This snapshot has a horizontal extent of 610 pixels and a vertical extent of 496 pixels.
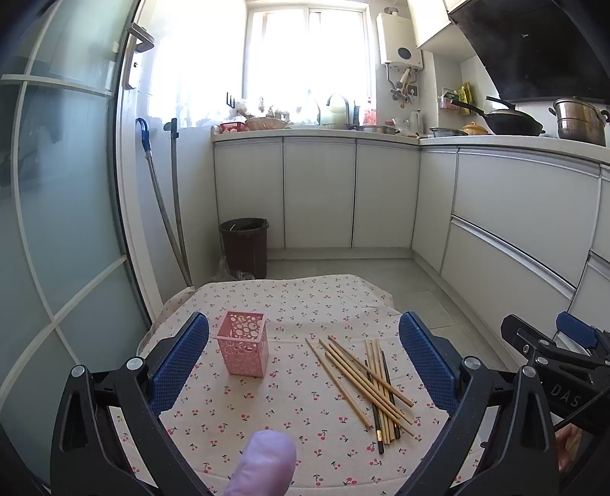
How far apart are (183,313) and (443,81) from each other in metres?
2.07

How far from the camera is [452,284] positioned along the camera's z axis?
37.76 inches

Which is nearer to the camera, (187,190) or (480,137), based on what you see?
(480,137)

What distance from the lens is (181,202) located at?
88.4cm

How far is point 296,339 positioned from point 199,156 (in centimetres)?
99.5

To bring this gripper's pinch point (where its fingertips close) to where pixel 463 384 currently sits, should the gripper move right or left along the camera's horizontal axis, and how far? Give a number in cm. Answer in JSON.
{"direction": "right", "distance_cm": 5.6}

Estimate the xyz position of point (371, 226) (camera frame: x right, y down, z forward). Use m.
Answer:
(0.404, -0.137, 1.384)

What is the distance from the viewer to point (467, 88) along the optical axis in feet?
3.58

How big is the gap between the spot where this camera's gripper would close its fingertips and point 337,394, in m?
0.30

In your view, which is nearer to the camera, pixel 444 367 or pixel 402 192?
pixel 444 367

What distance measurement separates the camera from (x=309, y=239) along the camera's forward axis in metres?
1.41

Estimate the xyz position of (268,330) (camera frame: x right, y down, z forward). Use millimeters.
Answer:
(-80, 181, 498)

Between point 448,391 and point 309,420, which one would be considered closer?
point 448,391

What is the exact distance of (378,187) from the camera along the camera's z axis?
1292 millimetres

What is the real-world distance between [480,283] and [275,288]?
79.6cm

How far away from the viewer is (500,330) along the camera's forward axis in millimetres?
600

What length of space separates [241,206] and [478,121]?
1722mm

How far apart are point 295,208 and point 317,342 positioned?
97.3 centimetres

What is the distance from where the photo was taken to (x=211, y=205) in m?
1.23

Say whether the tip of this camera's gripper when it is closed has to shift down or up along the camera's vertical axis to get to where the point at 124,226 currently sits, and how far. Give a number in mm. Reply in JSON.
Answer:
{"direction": "up", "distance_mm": 84}

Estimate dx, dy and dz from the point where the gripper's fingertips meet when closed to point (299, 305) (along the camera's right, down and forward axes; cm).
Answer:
(-1.5, 10.8, 45.1)

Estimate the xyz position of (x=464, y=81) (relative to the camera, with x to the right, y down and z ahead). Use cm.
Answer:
(122.6, -128.9, 114.1)

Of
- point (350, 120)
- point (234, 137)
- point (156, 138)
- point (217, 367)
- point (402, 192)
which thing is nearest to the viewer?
point (217, 367)

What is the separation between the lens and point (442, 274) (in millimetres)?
1060

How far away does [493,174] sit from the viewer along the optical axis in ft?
2.07

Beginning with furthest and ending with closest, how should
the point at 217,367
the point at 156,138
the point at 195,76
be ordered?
1. the point at 195,76
2. the point at 156,138
3. the point at 217,367

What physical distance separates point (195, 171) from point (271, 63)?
1.36 metres
